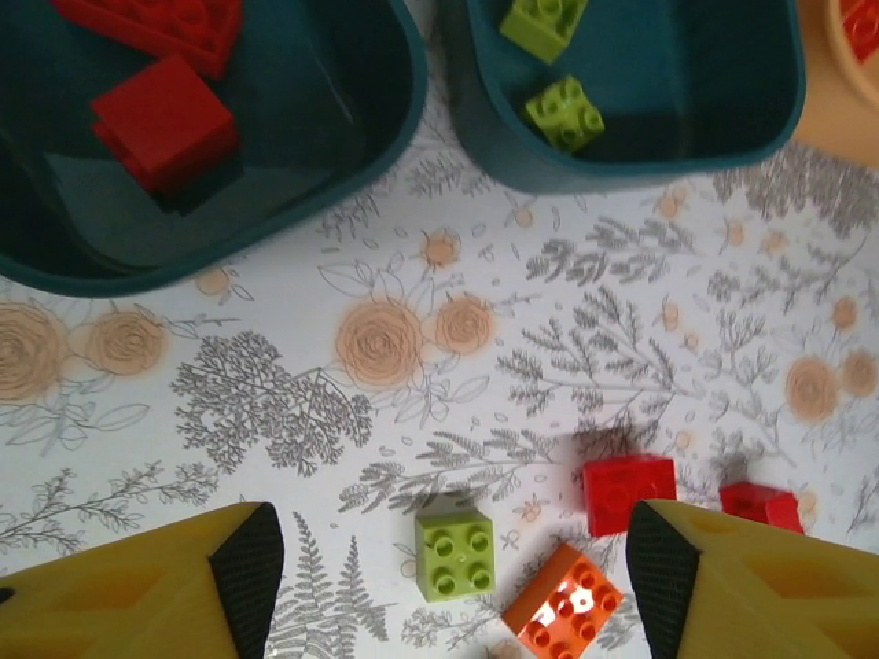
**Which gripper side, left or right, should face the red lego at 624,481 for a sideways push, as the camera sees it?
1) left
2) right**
2

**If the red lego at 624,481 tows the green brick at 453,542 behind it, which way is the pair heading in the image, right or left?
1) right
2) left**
1

